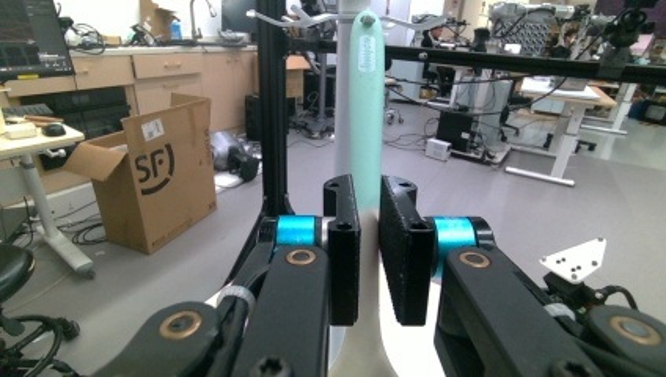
The spot at pixel <33, 126> has a depth from the camera of 1.2 m.
Between the spot at pixel <520, 124> and the spot at pixel <330, 143>, the one that comes first in depth is the spot at pixel <330, 143>.
The estimated depth of the spot at pixel <622, 190> from the camera is 2.6 m.
In the real scene, the spot at pixel <622, 190> and the spot at pixel <330, 143> are separated by 2.4 m, point to point.
As for the spot at pixel <179, 35> and the spot at pixel <589, 156>, the farther away is the spot at pixel <589, 156>.
Measured point to point, the spot at pixel <589, 156> and the spot at pixel <33, 126> are 4.2 m apart.
